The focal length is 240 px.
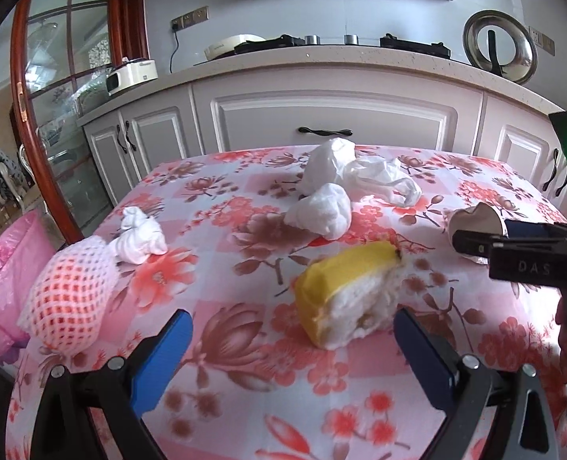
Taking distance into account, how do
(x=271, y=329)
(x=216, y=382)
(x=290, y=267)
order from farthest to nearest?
(x=290, y=267)
(x=271, y=329)
(x=216, y=382)

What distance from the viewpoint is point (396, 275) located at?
122 mm

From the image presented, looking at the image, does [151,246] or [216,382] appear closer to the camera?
[216,382]

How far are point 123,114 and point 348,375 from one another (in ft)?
3.336

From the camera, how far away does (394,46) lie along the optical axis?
0.496 meters

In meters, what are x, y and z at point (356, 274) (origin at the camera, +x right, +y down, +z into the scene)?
(0.037, 0.022, 0.119)

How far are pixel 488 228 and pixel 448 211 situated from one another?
4.26 inches

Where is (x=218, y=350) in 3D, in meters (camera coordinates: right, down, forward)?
(-0.045, 0.081, 0.147)

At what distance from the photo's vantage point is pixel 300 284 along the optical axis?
0.129 meters

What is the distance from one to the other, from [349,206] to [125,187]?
1127 millimetres

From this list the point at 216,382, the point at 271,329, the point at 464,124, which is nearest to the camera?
the point at 216,382

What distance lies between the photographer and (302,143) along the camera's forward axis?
1.923ft

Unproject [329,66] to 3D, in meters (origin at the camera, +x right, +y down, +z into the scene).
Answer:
(0.096, -0.360, 0.442)

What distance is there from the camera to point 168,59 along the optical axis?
3.433ft

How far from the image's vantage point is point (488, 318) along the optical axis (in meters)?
0.132

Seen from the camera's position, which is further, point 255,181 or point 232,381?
point 255,181

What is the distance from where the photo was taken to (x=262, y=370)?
0.442ft

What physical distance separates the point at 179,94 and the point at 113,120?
1.335ft

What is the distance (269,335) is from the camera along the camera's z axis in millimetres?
154

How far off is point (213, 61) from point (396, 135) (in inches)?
18.75

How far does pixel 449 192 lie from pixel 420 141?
261 mm

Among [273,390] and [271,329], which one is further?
[271,329]

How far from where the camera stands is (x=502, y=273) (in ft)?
0.323
